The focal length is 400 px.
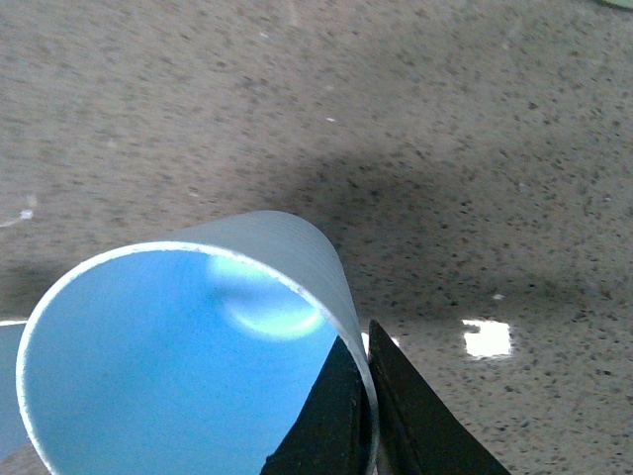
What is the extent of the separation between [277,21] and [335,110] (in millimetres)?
56

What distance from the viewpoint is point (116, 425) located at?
103 mm

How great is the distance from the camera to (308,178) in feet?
0.642

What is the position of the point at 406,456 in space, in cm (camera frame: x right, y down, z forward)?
(1.4, 3.5, 6.3)

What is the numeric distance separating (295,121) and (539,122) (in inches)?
4.36

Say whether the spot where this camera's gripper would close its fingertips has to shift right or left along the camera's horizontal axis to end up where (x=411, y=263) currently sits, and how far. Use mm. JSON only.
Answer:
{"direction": "right", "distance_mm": 36}

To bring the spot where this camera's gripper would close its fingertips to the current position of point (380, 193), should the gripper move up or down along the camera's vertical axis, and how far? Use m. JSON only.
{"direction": "up", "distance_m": 0.046}

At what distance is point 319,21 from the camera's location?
192 mm

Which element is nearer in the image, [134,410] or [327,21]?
[134,410]

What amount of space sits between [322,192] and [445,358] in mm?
97

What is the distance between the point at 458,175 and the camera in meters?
0.177

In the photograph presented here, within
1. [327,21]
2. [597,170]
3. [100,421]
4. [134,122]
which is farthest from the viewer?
[134,122]

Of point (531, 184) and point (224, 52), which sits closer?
point (531, 184)

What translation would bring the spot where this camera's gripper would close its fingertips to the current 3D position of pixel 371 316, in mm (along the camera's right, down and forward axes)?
(18, 13, 88)

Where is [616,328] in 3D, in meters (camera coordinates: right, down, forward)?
(0.125, 0.036, 0.163)

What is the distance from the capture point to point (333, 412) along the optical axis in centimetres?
6.8

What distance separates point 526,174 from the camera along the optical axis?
0.170 m

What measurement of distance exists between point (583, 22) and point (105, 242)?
0.262m

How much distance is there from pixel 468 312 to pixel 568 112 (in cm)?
9.5

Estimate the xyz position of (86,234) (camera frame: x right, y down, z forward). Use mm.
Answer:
(-138, -5, 234)

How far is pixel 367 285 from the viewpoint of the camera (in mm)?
189

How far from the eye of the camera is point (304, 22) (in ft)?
0.636

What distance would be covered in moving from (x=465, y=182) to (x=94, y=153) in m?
0.206

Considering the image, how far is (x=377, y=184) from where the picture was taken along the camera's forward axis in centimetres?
18.7

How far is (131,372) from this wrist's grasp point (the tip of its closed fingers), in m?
0.067

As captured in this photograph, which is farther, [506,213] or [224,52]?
[224,52]

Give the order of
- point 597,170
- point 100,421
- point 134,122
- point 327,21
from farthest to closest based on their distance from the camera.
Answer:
point 134,122 > point 327,21 > point 597,170 > point 100,421
